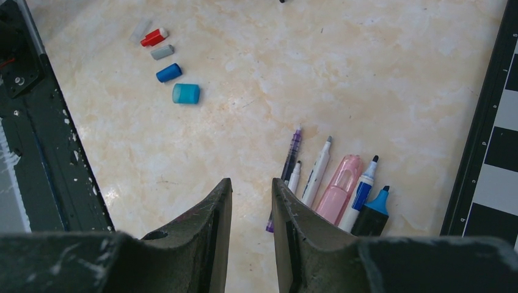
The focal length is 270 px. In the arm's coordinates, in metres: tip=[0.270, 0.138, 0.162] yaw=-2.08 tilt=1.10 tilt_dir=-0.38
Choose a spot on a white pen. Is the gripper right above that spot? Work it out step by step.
White pen: at (321, 164)
Where the gripper would land: (288, 195)
Gap right in the image: about 0.036 m
Gap up in the image: about 0.032 m
Image right, in the arm's axes = (cos(yaw), sin(yaw)) = (cos(-2.08), sin(-2.08)) = (-0.487, -0.873)
Image up, in the arm's axes = (-sin(yaw), cos(yaw)) = (0.873, -0.487)
Move = gap right * image right + gap up * image up = 0.036 * (-0.487, -0.873) + 0.032 * (0.873, -0.487) = (0.010, -0.047) m
Target = tip + move = (0.270, 0.138) + (0.010, -0.047) = (0.280, 0.091) m
Length of the move = sqrt(0.010^2 + (-0.047)^2) = 0.048 m
Lined up (within 0.02 m)? 0.048 >= 0.02, so no
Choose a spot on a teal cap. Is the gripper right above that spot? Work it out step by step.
Teal cap: at (186, 91)
Where the gripper would land: (288, 195)
Gap right in the image: about -0.126 m
Gap up in the image: about 0.130 m
Image right, in the arm's axes = (cos(yaw), sin(yaw)) = (cos(-2.08), sin(-2.08)) = (-0.487, -0.873)
Image up, in the arm's axes = (-sin(yaw), cos(yaw)) = (0.873, -0.487)
Move = gap right * image right + gap up * image up = -0.126 * (-0.487, -0.873) + 0.130 * (0.873, -0.487) = (0.175, 0.047) m
Target = tip + move = (0.270, 0.138) + (0.175, 0.047) = (0.445, 0.185) m
Length of the move = sqrt(0.175^2 + 0.047^2) = 0.181 m
Lined up (within 0.02 m)? 0.181 >= 0.02, so no
